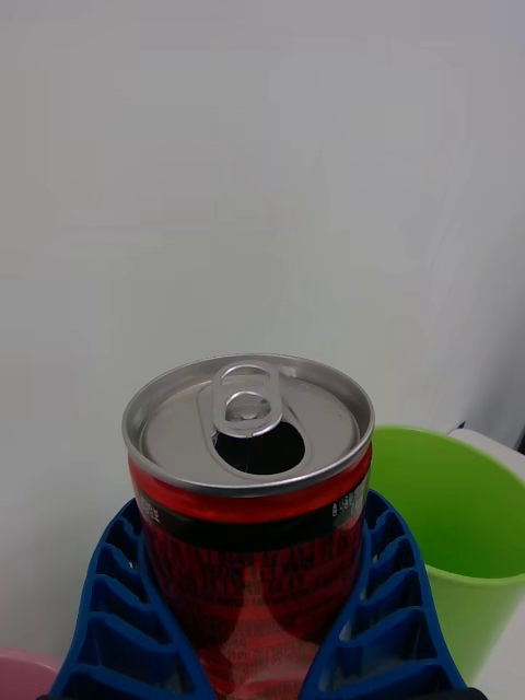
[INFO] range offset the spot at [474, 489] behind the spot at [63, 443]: 4.0 inches
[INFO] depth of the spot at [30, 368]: 9.6 inches
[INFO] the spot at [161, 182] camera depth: 9.9 inches
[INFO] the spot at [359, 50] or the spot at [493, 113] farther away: The spot at [493, 113]
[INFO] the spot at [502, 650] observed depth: 17.3 inches
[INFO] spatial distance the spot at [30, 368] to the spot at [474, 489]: 14.4 inches
